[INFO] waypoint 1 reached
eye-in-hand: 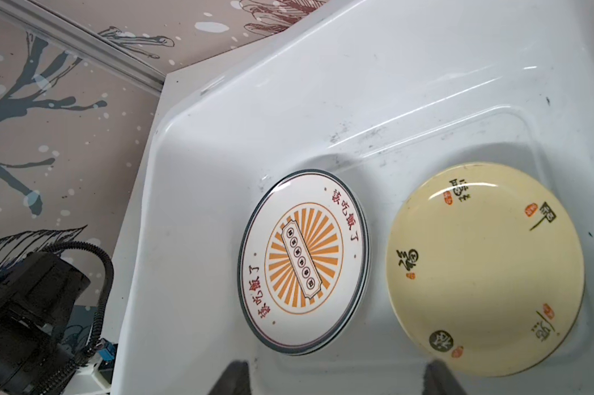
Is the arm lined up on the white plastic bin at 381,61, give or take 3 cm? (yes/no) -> no
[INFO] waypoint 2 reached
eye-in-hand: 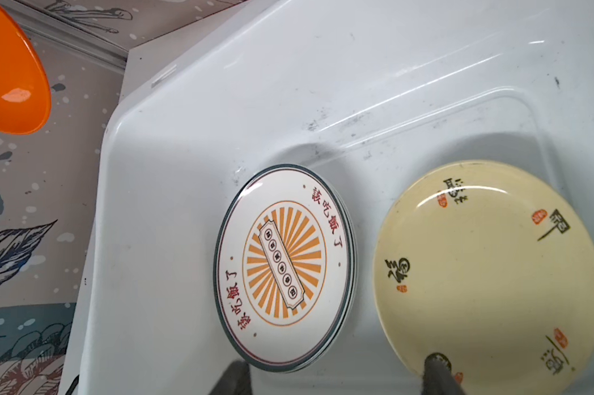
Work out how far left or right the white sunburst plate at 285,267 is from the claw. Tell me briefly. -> Just about 4.6 cm to the left.
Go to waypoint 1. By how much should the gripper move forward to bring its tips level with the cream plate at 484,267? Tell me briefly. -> Approximately 17.4 cm.
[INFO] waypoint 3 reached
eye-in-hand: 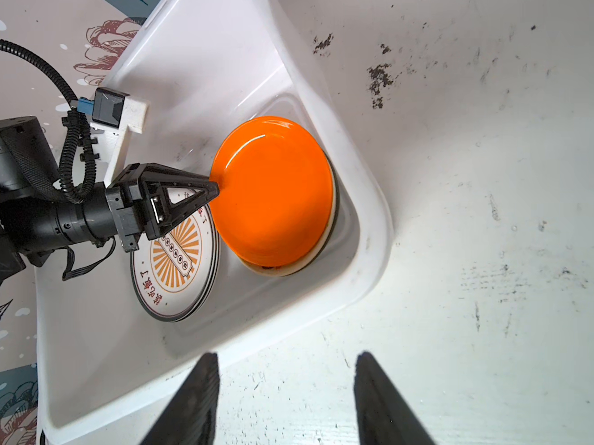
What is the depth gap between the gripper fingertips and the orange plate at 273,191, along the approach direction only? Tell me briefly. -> Approx. 24.6 cm.
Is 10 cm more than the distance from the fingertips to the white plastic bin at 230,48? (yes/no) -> no
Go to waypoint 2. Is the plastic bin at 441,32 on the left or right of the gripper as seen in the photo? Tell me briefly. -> Pretty sure it's right.
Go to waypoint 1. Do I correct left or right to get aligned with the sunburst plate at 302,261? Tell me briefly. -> I'm going with left.
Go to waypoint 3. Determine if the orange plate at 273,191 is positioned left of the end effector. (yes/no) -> yes
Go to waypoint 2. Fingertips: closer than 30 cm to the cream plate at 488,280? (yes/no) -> yes
